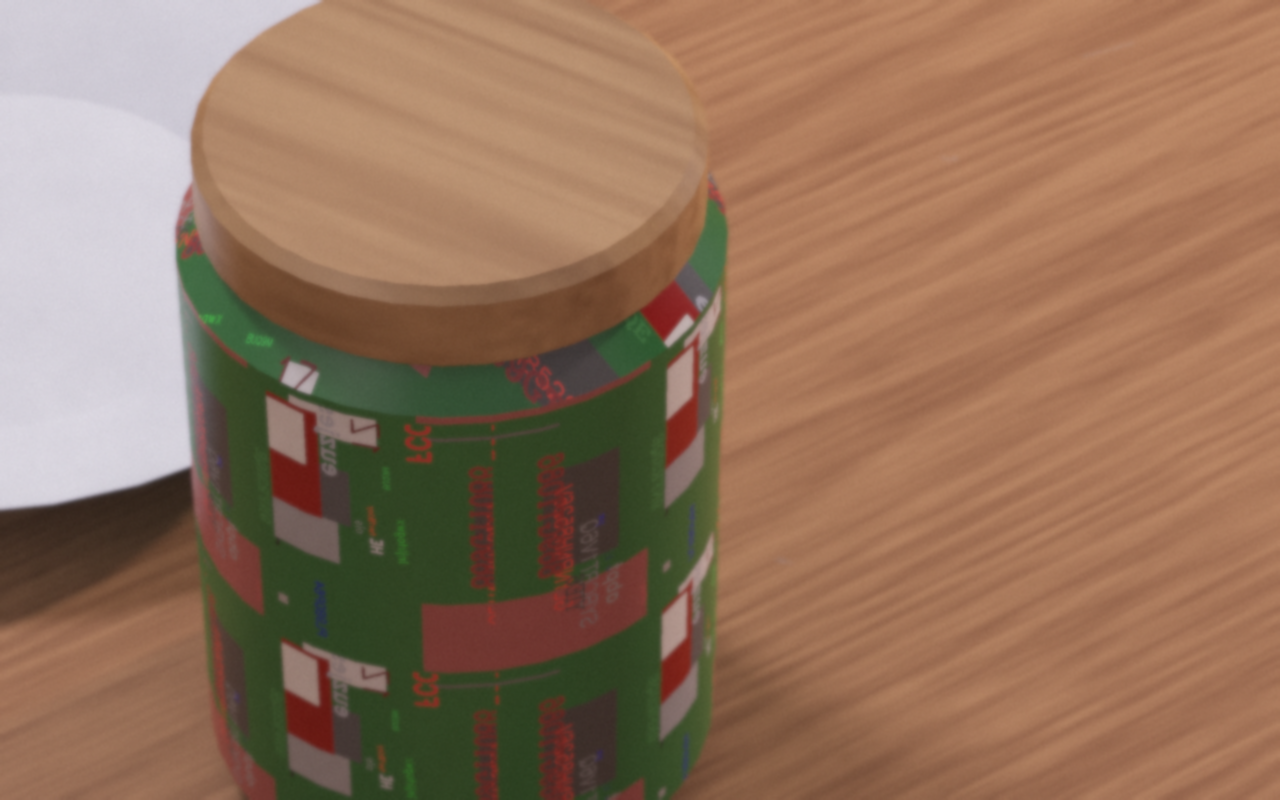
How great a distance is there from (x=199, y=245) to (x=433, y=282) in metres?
0.047

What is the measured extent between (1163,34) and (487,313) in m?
0.282

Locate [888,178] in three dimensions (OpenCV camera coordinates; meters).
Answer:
(0.047, -0.042, 0.822)

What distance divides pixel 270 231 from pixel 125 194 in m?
0.199

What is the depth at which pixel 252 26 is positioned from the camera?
0.831m

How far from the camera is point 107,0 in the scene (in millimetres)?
839

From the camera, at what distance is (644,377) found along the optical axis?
62.9cm

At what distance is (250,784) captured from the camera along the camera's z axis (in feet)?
2.276

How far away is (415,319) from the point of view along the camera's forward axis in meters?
0.610

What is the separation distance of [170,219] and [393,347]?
199 mm

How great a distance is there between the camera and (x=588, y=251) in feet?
2.015

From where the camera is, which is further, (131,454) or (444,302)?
(131,454)

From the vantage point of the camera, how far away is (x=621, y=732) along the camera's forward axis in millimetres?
675

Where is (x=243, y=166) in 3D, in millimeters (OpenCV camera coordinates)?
(-57, -33, 627)

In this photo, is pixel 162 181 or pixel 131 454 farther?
pixel 162 181

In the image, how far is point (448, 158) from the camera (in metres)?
0.629

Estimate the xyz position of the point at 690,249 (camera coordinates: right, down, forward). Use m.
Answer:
(0.007, -0.022, 0.633)

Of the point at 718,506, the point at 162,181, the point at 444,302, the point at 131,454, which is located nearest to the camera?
the point at 444,302

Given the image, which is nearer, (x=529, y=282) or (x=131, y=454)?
(x=529, y=282)

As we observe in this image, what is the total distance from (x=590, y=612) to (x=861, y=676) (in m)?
0.087

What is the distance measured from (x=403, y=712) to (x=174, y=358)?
138 mm

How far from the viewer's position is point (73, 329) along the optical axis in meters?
0.782

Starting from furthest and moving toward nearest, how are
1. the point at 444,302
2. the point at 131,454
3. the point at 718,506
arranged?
the point at 131,454 → the point at 718,506 → the point at 444,302
